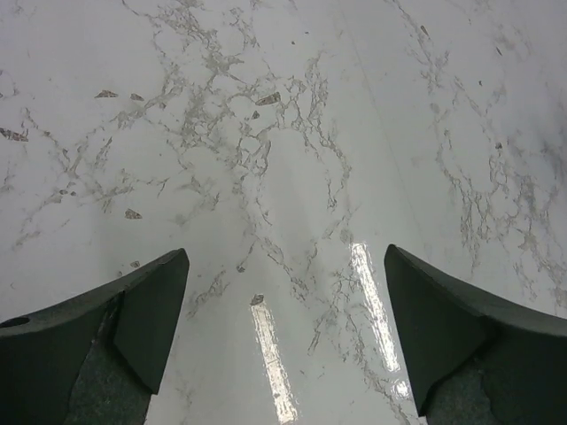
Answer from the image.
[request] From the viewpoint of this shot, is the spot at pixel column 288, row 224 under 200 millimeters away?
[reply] no
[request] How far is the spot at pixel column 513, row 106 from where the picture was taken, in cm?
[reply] about 43.4 centimeters
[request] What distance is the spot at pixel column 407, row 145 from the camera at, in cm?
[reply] about 34.6 centimeters
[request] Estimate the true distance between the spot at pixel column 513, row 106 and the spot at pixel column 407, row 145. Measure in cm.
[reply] about 19.9 centimeters
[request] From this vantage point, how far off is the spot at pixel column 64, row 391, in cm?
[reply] about 7.0 centimeters
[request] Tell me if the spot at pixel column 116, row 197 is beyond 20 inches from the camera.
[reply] no
